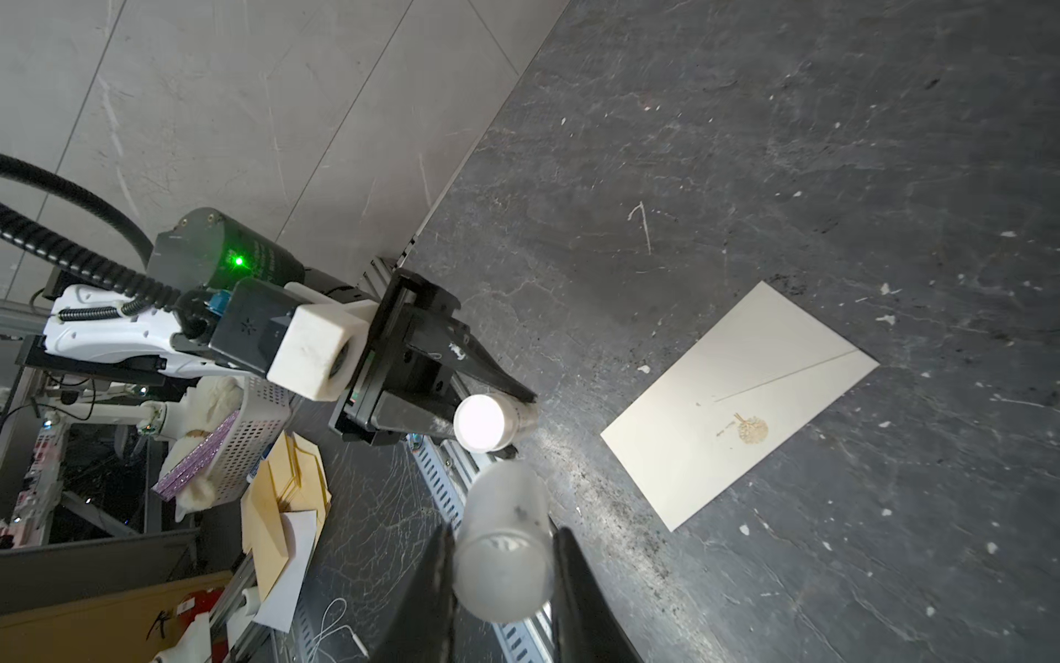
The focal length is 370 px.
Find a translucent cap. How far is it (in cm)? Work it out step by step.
Pixel: (504, 568)
Edges: (455, 541), (553, 540)
Span in pixels = √((553 − 455)² + (541 − 540)²) = 98 px
Actual span ≈ 2.2 cm
Distance = focal length × actual span ÷ span in pixels = 370 × 2.2 ÷ 98 = 8.3 cm
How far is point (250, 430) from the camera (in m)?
0.77
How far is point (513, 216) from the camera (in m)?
0.58
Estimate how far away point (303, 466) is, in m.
0.73
